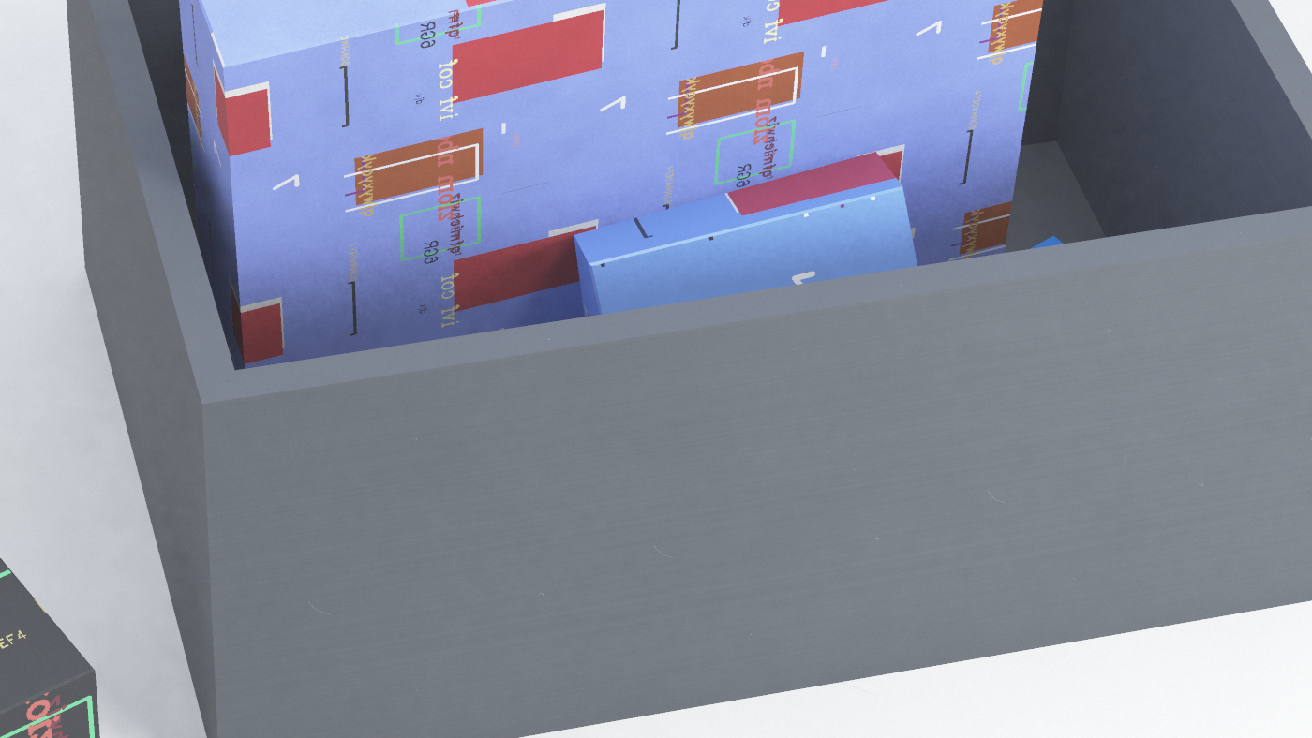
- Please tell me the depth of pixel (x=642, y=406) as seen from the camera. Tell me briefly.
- The camera sees pixel (x=642, y=406) at a depth of 136 cm.
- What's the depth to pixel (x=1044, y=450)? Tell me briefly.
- By my estimate, pixel (x=1044, y=450) is 142 cm from the camera.
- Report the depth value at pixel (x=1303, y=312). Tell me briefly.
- Pixel (x=1303, y=312) appears at a camera distance of 141 cm.
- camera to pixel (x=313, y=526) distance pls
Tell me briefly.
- The photo places pixel (x=313, y=526) at a depth of 136 cm.
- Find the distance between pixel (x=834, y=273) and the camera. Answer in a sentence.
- From the viewpoint of this photo, pixel (x=834, y=273) is 143 cm away.
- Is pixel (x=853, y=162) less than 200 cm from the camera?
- Yes
